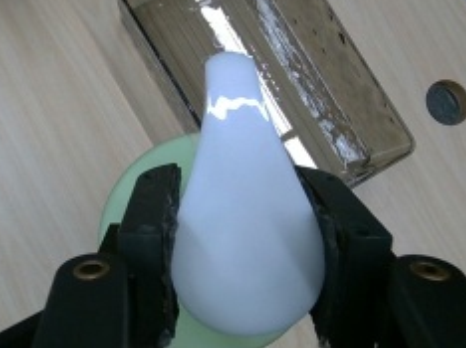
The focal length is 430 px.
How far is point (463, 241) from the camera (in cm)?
43.2
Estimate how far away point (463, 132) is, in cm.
44.8
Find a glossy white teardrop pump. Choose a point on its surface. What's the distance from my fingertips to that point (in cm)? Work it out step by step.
Where the fingertips would meet: pixel (232, 199), depth ≈ 11.2 cm
Glossy white teardrop pump: pixel (247, 249), depth ≈ 8.7 cm
Ahead = object depth - fingertip depth = 8.7 - 11.2 = -2.5 cm
Right of the fingertips ≈ 0.1 cm
Down from the fingertips ≈ 0.9 cm
Straight-line distance = √(ahead² + right² + down²) = √((-2.5)² + 0.1² + 0.9²) = 2.7 cm
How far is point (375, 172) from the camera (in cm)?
35.9
